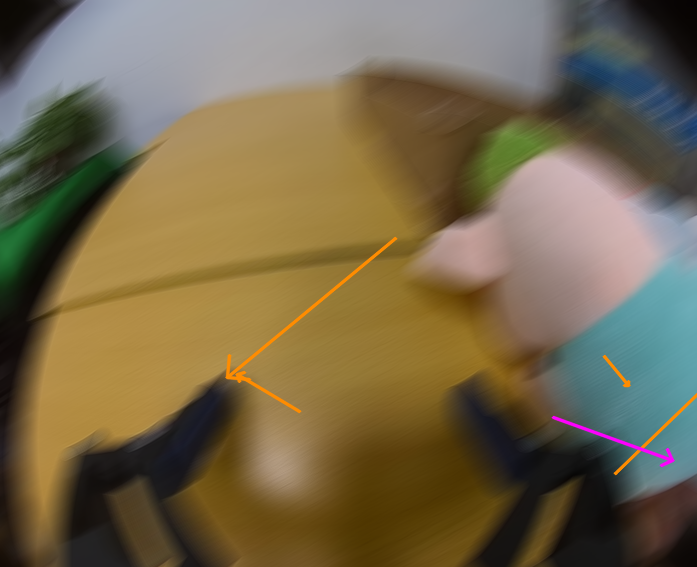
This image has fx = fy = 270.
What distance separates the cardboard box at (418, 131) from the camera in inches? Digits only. 6.1
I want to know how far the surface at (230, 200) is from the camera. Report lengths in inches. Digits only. 8.4
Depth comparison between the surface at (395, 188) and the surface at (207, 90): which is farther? surface at (207, 90)
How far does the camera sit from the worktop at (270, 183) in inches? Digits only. 9.0
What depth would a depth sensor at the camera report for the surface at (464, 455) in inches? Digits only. 3.9
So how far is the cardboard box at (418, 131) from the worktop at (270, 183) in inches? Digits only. 5.6
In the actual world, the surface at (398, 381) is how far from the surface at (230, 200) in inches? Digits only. 7.9
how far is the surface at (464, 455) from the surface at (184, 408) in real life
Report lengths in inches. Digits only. 4.7
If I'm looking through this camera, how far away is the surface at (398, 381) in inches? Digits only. 4.9
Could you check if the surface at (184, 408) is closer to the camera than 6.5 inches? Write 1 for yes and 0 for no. 1
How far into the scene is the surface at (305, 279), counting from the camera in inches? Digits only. 6.3
